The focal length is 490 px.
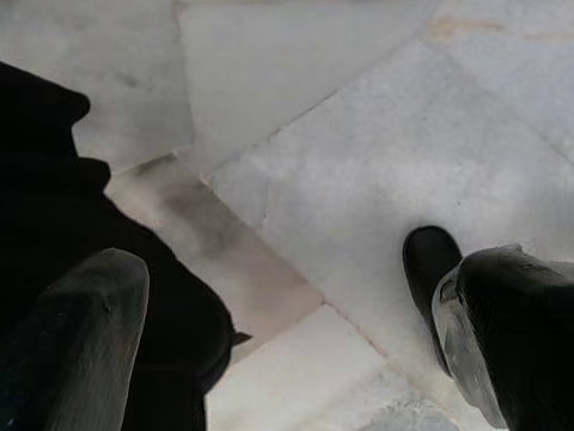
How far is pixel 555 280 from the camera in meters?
0.077

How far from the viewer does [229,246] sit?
26.14 inches

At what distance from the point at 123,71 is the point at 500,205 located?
20.88 inches

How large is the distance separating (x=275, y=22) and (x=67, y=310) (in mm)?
636

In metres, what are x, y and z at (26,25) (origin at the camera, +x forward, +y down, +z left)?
(0.718, -0.278, 0.382)

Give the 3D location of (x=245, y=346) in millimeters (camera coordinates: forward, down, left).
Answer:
(660, 179, 56)

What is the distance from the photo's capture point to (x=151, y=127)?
68.1 cm

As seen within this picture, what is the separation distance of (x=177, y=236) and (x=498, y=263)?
0.618 m

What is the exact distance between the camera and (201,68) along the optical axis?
0.664 meters

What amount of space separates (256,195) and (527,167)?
33.8cm

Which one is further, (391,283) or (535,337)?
(391,283)

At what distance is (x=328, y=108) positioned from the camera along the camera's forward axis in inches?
25.11

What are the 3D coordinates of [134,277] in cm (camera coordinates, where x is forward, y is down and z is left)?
(9.0, 1.2, 2.8)

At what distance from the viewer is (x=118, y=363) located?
8.2cm

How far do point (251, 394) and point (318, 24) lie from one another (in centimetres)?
49.7

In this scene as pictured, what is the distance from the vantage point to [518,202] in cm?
60.7

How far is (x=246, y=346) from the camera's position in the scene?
66.0cm

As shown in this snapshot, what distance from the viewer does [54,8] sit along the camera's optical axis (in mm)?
707

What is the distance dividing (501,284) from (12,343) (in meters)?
0.076

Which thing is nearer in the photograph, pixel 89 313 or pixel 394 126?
pixel 89 313

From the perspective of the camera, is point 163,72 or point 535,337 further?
point 163,72
